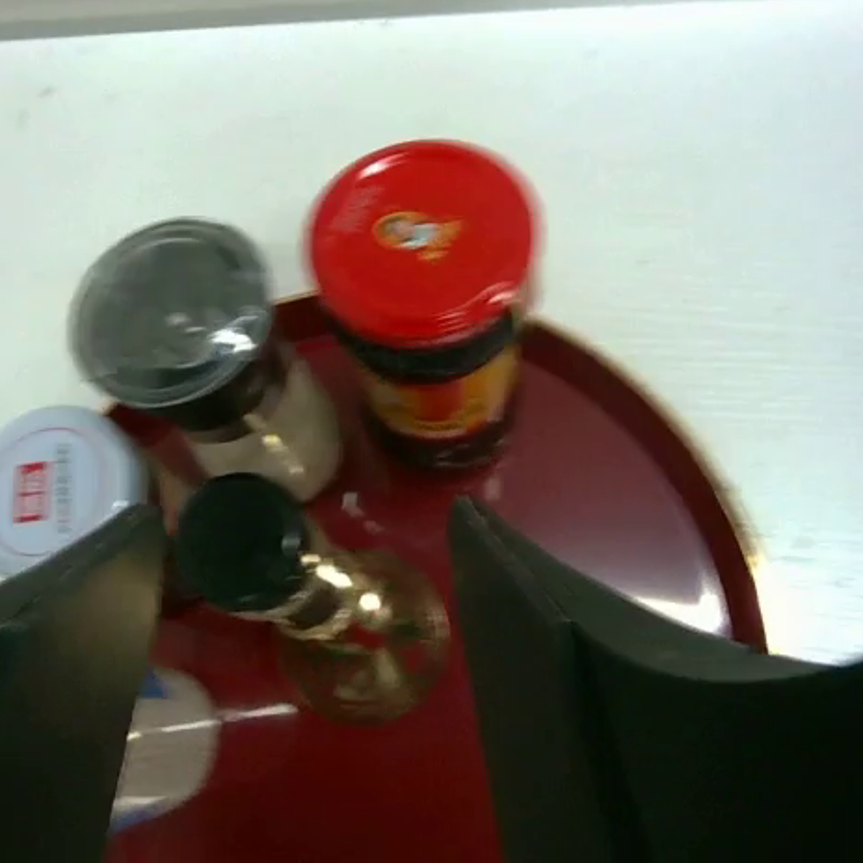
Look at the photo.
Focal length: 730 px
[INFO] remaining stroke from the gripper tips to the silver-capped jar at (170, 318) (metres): 0.078
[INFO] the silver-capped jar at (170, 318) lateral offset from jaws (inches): left by 1.6
